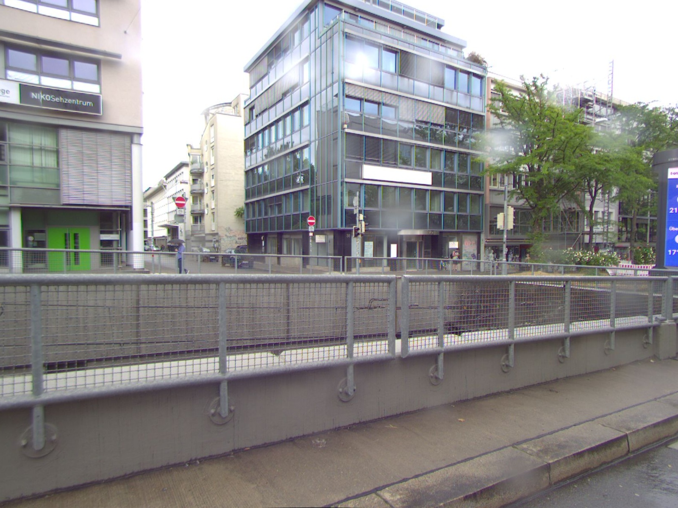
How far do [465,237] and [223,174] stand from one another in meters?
31.7

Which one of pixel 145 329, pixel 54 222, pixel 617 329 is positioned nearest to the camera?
pixel 617 329

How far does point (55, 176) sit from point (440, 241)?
93.6 feet

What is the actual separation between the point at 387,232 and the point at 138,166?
17.0 metres

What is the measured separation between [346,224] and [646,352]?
22.1 meters

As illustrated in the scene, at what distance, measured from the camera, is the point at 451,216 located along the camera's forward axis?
33.7 m

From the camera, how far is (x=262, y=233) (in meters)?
39.0

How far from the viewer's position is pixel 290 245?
3480 cm

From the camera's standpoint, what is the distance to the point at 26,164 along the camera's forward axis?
59.4 ft

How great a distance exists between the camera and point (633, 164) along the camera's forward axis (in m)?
34.9

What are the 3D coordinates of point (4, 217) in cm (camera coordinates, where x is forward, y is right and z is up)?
(1776, -1481, 156)

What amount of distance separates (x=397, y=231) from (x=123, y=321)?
23318 millimetres

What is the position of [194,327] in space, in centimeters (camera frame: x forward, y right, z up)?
(1037, -366, -178)

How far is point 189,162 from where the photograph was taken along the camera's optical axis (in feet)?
190

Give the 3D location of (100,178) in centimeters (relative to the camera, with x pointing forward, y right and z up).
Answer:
(1961, -1155, 352)

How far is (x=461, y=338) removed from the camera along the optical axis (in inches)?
632

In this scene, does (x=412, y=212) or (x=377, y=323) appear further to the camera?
(x=412, y=212)

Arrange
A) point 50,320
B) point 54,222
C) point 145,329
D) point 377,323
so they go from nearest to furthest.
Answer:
1. point 50,320
2. point 145,329
3. point 377,323
4. point 54,222

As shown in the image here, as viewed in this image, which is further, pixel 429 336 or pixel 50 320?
pixel 429 336

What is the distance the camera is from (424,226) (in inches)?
1225

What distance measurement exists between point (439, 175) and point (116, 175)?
2266cm

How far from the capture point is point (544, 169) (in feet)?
96.0
